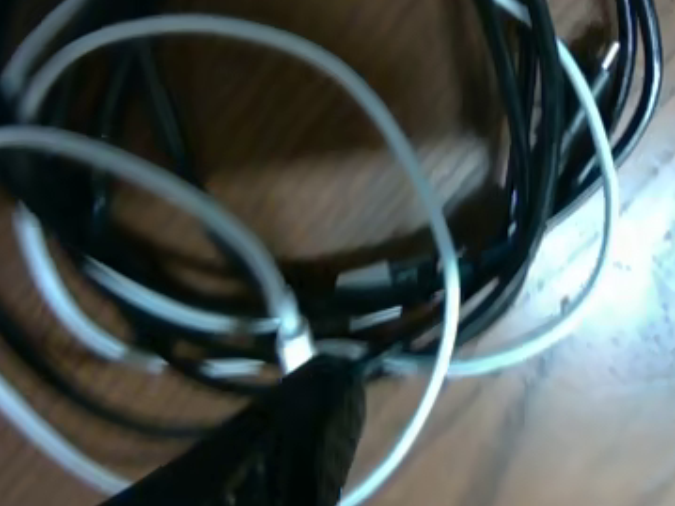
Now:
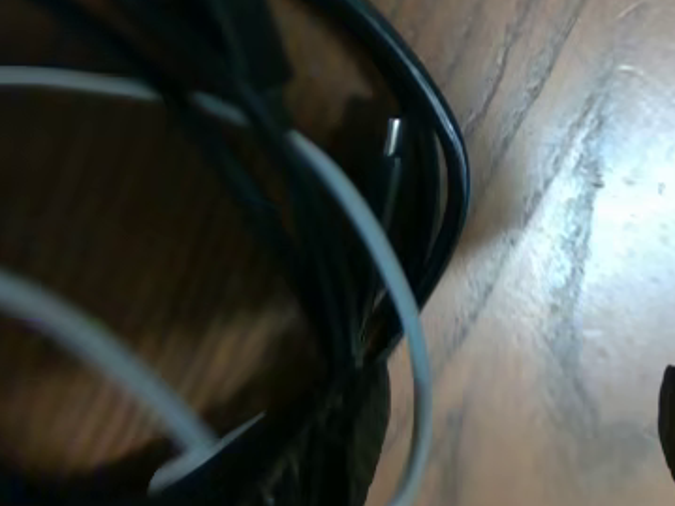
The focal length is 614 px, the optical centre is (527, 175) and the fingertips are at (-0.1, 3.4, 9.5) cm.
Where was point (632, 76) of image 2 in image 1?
out of view
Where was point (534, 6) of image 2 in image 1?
out of view
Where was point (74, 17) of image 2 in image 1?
out of view
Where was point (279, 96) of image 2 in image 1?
[547, 3]
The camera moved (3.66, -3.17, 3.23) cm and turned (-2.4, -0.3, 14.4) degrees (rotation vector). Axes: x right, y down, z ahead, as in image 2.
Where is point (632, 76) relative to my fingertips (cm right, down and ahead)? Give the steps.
In image 1: out of view, so can't triangulate
Depth by eye ~ 13.3 cm
Right of the camera = (x - centre x) * depth / focal length = (632 - 527) * 13.3 / 614 = 2.3 cm
Down from the camera = (y - centre y) * depth / focal length = (76 - 175) * 13.3 / 614 = -2.1 cm
Offset = (right, down, depth) - fingertips = (2.3, -2.1, 13.3) - (-0.1, 3.4, 9.5) = (2.4, -5.5, 3.8) cm
If I closed now, would that point be between the fingertips? no
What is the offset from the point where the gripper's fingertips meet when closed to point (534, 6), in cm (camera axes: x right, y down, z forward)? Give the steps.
In image 1: out of view, so can't triangulate
Depth by eye ~ 12.4 cm
Right of the camera = (x - centre x) * depth / focal length = (534 - 527) * 12.4 / 614 = 0.1 cm
Down from the camera = (y - centre y) * depth / focal length = (6 - 175) * 12.4 / 614 = -3.4 cm
Offset = (right, down, depth) - fingertips = (0.1, -3.4, 12.4) - (-0.1, 3.4, 9.5) = (0.2, -6.8, 2.9) cm
If I closed now, would that point be between the fingertips? no
